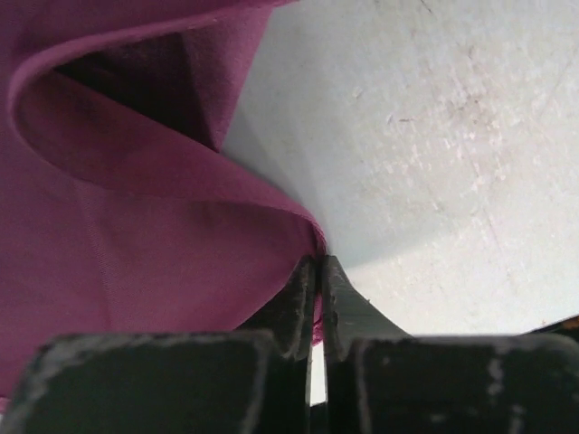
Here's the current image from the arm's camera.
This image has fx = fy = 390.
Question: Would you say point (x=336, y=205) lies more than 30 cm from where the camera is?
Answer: No.

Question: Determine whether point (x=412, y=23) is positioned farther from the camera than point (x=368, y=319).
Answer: Yes.

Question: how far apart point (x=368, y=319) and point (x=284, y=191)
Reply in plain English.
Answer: Point (x=368, y=319) and point (x=284, y=191) are 6.5 cm apart.

